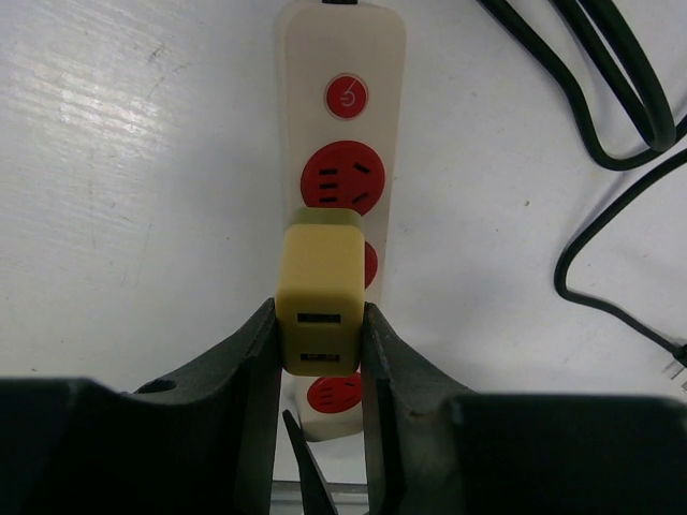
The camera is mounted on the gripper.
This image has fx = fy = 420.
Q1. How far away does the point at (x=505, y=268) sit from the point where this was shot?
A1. It's about 27.2 cm away.

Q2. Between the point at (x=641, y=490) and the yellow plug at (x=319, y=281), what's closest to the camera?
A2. It looks like the point at (x=641, y=490) is nearer.

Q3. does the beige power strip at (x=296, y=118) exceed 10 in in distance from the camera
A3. no

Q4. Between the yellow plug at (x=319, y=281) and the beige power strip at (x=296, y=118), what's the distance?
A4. Estimated: 7.0 cm.

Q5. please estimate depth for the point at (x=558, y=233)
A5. Looks like 26.6 cm.

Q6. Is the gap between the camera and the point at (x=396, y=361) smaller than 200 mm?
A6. yes

